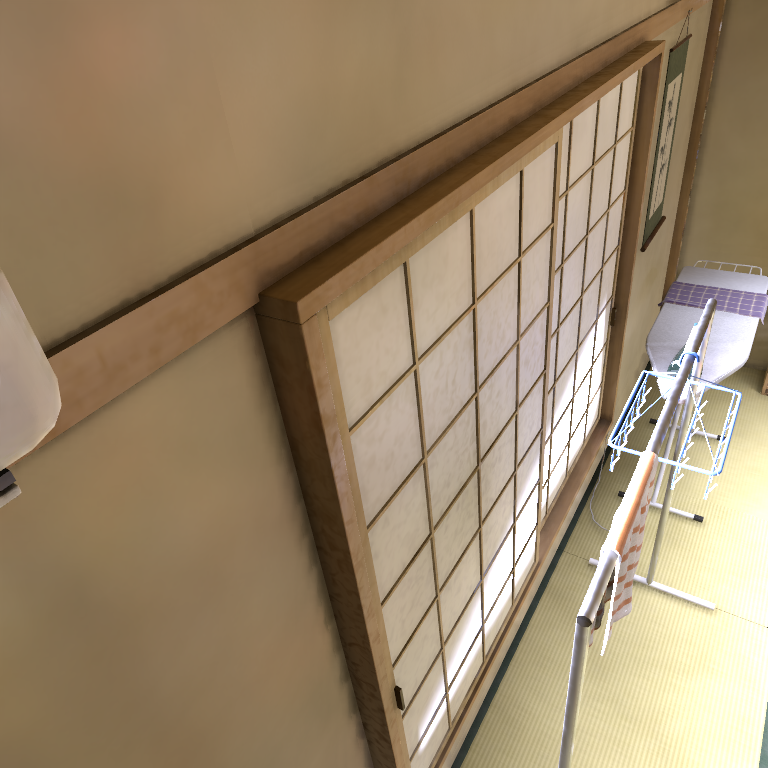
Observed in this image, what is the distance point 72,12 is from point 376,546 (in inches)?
33.64

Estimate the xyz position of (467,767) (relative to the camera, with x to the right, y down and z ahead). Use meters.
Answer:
(0.286, 1.315, 2.086)

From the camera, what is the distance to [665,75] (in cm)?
237.3

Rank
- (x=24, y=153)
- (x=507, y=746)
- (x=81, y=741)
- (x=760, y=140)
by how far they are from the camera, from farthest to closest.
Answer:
(x=760, y=140)
(x=507, y=746)
(x=81, y=741)
(x=24, y=153)

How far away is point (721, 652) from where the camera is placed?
7.590ft

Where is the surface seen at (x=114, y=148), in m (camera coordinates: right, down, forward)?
(-0.245, -0.214, 0.552)

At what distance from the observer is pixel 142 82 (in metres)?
0.560

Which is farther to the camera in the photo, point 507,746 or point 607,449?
point 607,449

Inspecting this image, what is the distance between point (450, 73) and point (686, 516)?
98.83 inches

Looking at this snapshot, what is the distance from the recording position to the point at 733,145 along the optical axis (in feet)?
10.322

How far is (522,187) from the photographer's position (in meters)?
1.230

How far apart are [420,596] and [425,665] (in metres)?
0.250

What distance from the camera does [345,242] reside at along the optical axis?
835mm

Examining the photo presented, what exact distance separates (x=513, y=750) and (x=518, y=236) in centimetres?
179.5

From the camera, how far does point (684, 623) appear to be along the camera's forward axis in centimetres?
242.4

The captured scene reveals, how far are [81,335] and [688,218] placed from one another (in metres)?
3.631

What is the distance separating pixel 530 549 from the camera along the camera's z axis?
81.77 inches

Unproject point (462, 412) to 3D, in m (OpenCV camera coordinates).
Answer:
(0.161, 0.058, 1.244)

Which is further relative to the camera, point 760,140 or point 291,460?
point 760,140

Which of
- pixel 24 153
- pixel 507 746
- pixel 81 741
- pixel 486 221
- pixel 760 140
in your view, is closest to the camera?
pixel 24 153

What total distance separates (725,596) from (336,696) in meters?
1.996

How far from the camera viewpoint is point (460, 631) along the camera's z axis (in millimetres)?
1613
